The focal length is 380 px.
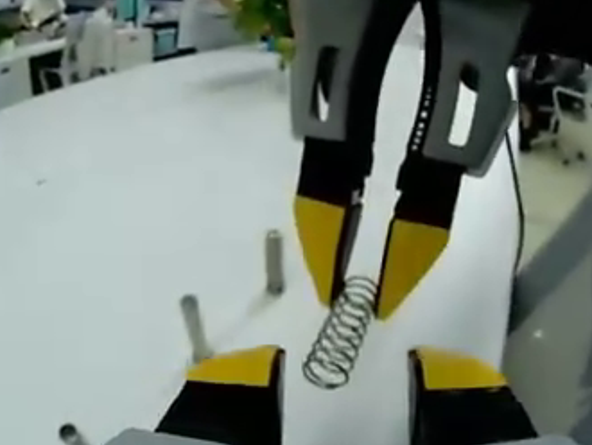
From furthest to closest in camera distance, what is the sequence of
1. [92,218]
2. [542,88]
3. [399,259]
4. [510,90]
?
1. [542,88]
2. [92,218]
3. [399,259]
4. [510,90]

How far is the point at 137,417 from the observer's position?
0.692ft

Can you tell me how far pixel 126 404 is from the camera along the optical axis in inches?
8.59

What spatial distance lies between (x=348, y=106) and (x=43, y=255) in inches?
14.44

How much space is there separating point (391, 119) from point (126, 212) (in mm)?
531

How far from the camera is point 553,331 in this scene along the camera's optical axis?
245 millimetres

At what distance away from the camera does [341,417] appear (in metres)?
0.22

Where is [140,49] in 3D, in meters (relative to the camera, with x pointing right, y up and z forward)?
(-1.352, 1.374, 2.758)

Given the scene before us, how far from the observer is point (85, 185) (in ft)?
1.54

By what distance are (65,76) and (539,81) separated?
386.4cm

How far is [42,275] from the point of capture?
31.4cm

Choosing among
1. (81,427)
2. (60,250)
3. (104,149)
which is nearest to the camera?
(81,427)

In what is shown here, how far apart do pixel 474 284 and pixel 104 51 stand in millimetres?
3005

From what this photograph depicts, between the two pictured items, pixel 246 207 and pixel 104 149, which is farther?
pixel 104 149

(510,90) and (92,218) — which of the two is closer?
(510,90)

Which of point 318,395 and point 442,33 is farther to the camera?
point 318,395

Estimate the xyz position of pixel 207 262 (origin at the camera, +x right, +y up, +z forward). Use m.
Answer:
(-0.083, -0.039, 0.349)

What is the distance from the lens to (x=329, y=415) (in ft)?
0.72

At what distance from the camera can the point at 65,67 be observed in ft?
7.68

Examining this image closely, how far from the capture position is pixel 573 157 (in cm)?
251.4

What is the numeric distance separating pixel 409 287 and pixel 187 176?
1.350 feet

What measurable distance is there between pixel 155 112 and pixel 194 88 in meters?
0.21

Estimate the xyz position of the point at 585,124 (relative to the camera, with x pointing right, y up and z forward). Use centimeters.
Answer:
(295.3, 93.4, 297.4)
